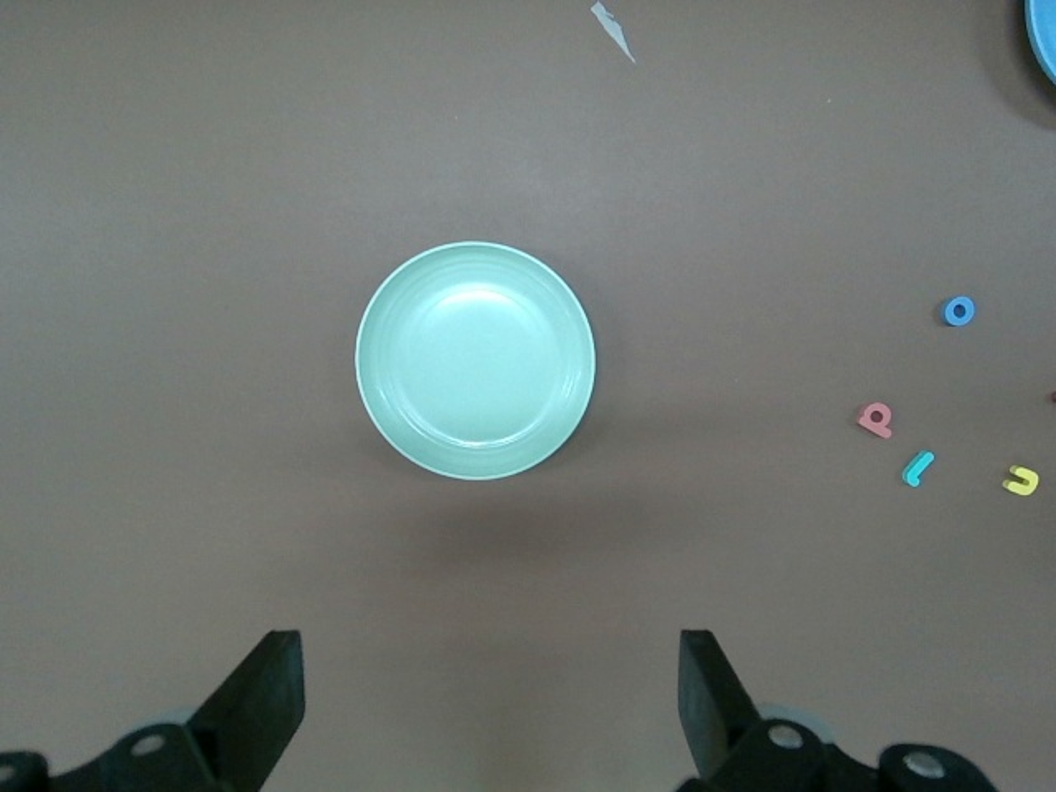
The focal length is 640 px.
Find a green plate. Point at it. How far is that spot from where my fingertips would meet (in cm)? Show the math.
Where the fingertips would meet: pixel (493, 644), depth ≈ 16.4 cm
Green plate: pixel (474, 345), depth ≈ 54.5 cm
Forward = object depth − fingertip depth = 54.5 − 16.4 = 38.1 cm
Right of the fingertips ≈ -4.0 cm
Down from the fingertips ≈ -11.1 cm
Straight-line distance = √(forward² + right² + down²) = √(38.1² + (-4.0)² + (-11.1)²) = 39.9 cm
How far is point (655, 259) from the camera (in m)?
0.54
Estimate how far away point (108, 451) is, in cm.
56.4
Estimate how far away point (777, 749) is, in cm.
10.0
